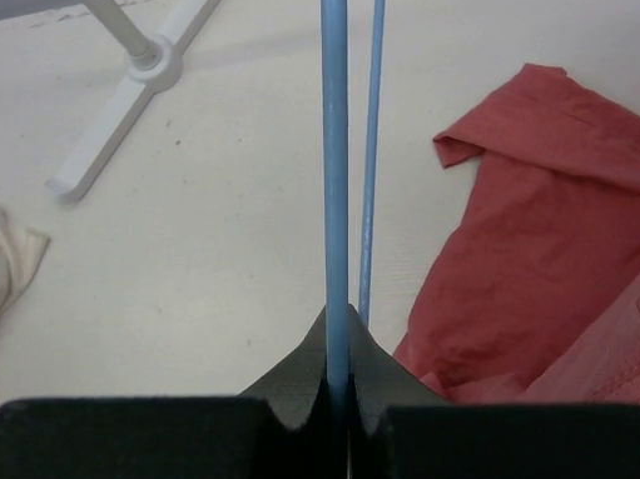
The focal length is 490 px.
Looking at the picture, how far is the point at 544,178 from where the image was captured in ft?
1.396

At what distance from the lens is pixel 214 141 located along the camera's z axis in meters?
0.540

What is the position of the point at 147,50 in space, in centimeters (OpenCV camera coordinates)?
(-18.3, -20.1, 53.0)

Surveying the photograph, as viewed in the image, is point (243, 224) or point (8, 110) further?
point (8, 110)

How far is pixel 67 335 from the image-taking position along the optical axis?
1.726ft

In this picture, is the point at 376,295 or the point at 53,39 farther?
the point at 53,39

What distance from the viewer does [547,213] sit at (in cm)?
42.9

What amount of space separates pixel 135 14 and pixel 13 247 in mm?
306

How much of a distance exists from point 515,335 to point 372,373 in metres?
0.367

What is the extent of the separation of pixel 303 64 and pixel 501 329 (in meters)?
0.342

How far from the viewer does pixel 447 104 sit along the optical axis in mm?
495

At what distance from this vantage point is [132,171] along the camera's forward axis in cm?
55.3

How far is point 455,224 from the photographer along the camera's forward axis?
468 mm

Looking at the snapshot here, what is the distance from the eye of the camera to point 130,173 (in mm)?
553

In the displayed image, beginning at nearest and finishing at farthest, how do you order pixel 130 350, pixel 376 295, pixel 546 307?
pixel 546 307 < pixel 376 295 < pixel 130 350

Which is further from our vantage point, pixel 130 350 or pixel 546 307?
pixel 130 350

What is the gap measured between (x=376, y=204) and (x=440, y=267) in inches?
3.60

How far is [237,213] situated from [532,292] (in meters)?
0.297

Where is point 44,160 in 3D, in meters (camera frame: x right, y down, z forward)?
(-0.317, -0.091, 0.580)

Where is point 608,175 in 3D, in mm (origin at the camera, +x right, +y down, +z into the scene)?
(245, -54, 404)

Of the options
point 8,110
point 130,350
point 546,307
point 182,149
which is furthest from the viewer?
point 8,110

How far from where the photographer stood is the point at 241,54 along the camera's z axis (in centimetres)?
55.7

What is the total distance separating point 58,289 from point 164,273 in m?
0.124
